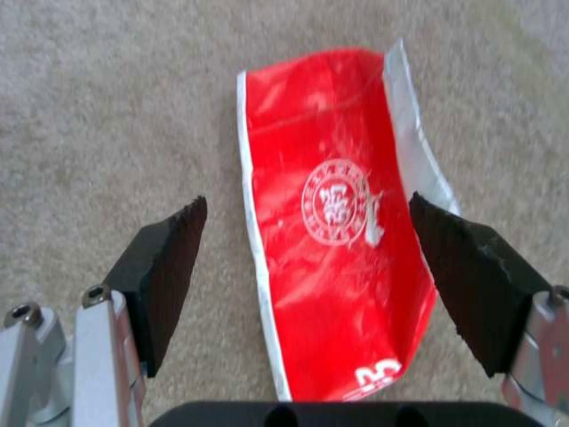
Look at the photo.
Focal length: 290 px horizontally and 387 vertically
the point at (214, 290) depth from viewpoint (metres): 0.155
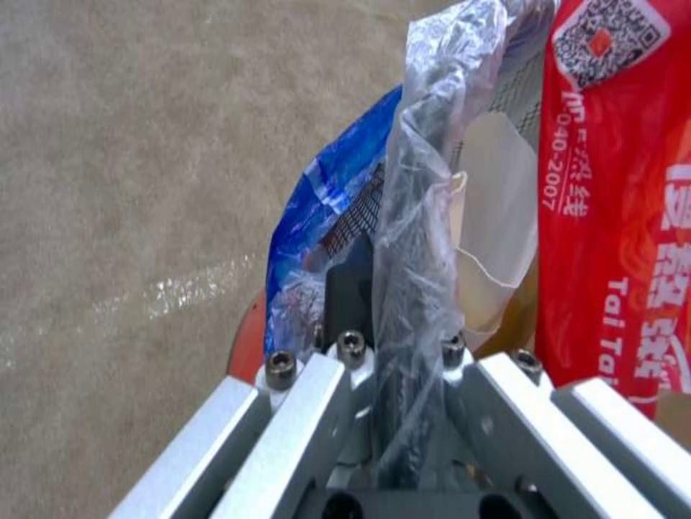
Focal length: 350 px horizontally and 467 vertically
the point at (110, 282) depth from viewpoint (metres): 0.474
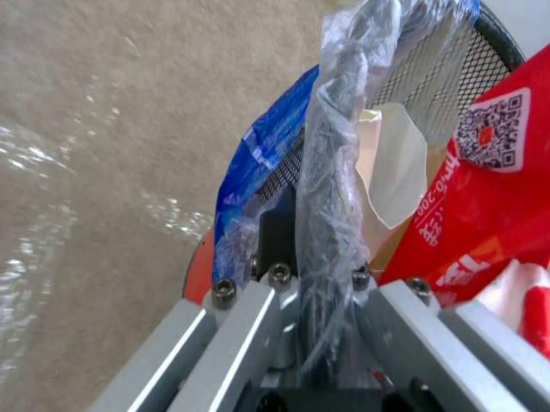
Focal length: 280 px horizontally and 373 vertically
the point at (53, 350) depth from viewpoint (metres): 0.280
